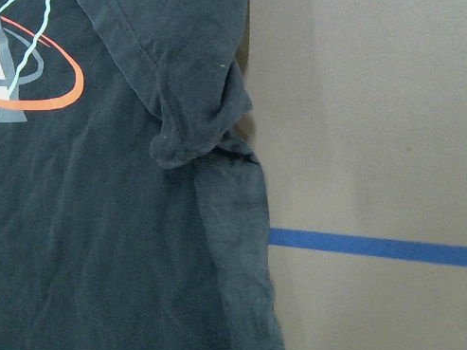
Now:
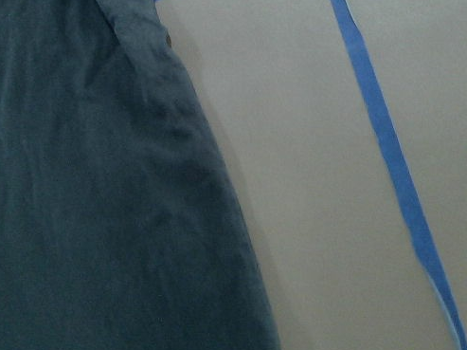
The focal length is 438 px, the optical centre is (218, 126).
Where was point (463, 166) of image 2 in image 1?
out of view
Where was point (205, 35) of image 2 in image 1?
[314, 316]
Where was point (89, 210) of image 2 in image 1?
out of view
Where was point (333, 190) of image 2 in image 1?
out of view
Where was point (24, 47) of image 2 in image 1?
[117, 225]
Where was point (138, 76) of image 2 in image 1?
[232, 331]
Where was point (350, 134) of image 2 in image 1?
out of view
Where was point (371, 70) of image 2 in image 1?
out of view
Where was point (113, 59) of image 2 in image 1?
[208, 290]
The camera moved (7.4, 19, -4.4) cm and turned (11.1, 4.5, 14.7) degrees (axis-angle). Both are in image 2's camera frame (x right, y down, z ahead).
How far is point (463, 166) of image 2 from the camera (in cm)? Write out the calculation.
Match in image 1: out of view, so can't triangulate
Depth by eye ≈ 21.0 cm
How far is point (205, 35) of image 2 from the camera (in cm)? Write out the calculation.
Match in image 1: (314, 316)
Lens distortion: small
Without the rotation = (314, 316) rotated by (-11.1, -4.5, -14.7) degrees = (347, 391)
Shift in y = 391 - 35 = 356 px
Pixels from centre = 391 - 126 = 265 px
Depth = (focal length · move down - pixels from centre · move ahead) / shift = (438 · 19 - 265 · (-4.4)) / 356 = (8322 - (-1166)) / 356 = 9488 / 356 = 26.7 cm
